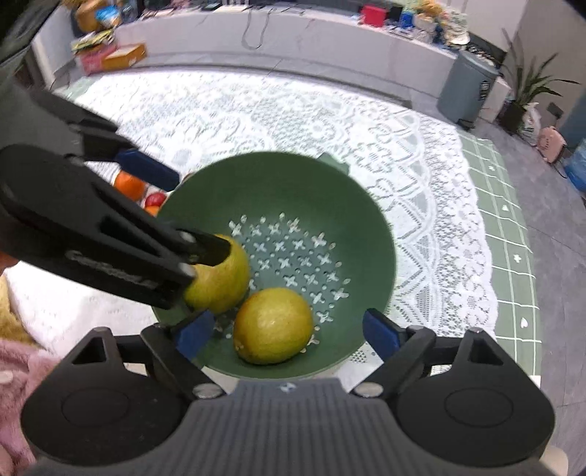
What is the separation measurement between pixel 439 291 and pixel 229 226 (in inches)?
9.76

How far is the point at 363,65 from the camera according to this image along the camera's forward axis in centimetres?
134.0

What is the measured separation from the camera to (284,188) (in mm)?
274

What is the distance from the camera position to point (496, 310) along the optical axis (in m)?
0.27

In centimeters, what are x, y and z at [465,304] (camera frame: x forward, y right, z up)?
(27.1, 20.9, -6.9)

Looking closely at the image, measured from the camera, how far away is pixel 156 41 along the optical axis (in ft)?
4.61

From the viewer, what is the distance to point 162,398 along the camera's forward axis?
5.0 centimetres

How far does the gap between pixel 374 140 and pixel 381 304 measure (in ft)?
1.01

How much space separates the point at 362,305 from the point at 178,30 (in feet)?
6.73

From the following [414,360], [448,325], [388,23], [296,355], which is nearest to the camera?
[414,360]

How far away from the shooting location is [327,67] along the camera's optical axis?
1.39 metres

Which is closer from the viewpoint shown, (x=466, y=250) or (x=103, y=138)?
(x=103, y=138)

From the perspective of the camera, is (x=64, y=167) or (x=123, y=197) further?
(x=123, y=197)

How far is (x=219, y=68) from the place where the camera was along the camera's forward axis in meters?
1.34

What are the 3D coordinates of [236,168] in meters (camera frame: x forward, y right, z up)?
(0.252, -0.050, 0.075)

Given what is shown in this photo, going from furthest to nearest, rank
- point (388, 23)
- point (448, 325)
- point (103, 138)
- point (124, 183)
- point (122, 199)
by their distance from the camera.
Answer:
1. point (388, 23)
2. point (124, 183)
3. point (448, 325)
4. point (103, 138)
5. point (122, 199)

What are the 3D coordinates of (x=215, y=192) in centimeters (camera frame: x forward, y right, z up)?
(25.8, -7.1, 5.2)

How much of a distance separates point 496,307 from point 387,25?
5.686 feet

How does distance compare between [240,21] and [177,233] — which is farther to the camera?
[240,21]

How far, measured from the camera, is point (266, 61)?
1.39m

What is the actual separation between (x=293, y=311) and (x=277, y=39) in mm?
1721

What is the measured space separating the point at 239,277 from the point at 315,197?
11.1 cm

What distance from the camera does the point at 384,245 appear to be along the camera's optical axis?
217 millimetres
